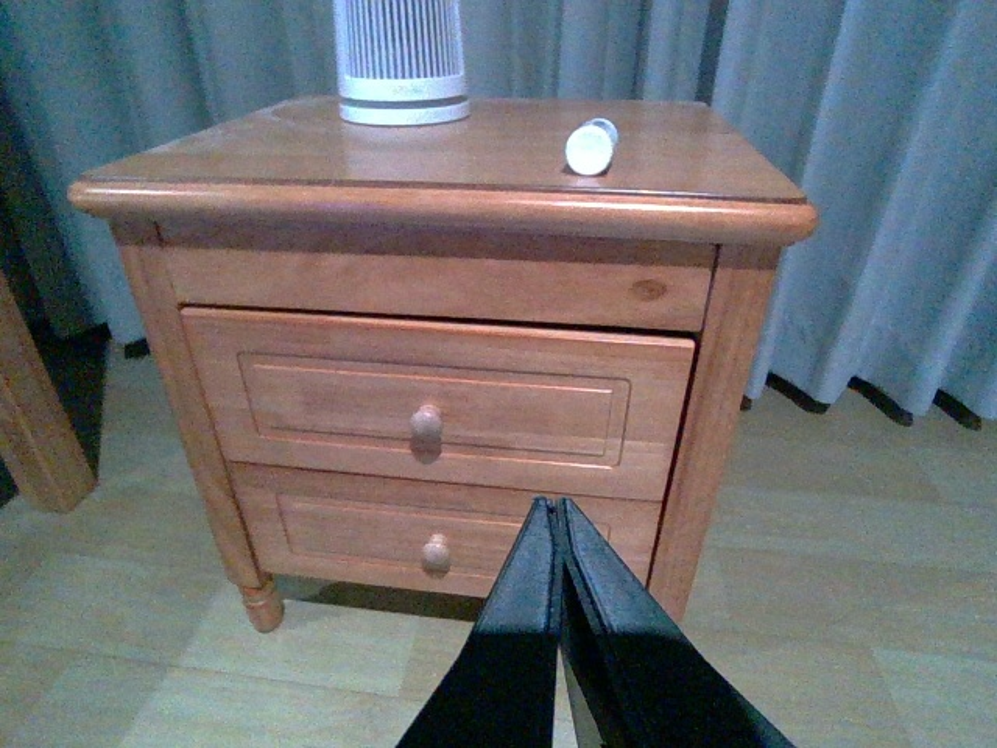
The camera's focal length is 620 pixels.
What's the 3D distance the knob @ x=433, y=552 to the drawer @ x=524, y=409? ~18.7cm
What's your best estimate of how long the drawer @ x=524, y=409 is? 37.7cm.
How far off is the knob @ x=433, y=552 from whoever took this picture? About 57.0cm.
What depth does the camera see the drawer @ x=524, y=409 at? Roughly 46.9cm from the viewpoint.
